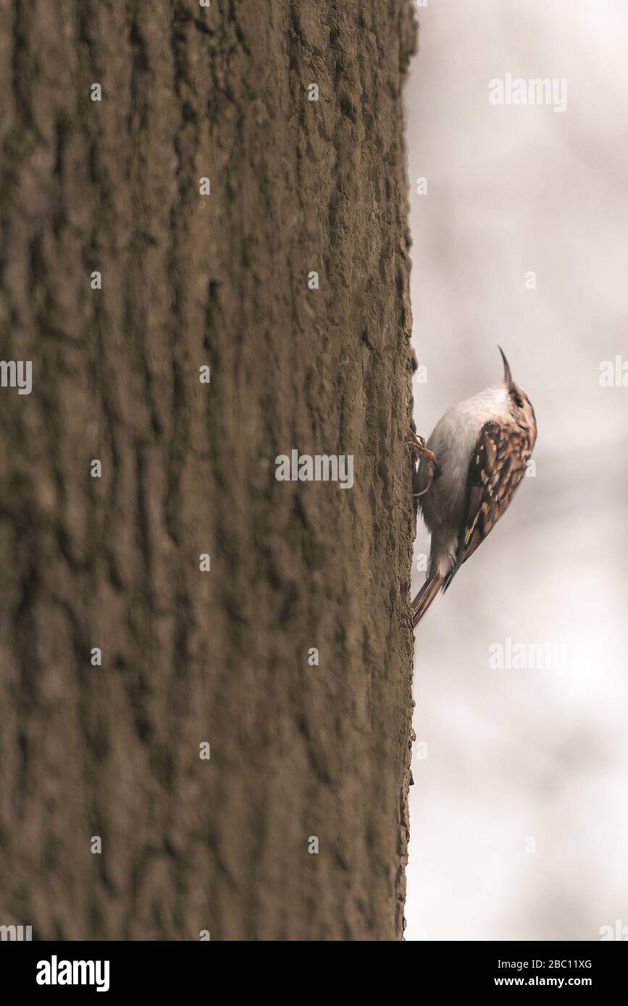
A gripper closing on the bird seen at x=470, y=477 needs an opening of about 49 millimeters.
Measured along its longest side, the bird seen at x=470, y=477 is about 125 millimeters.
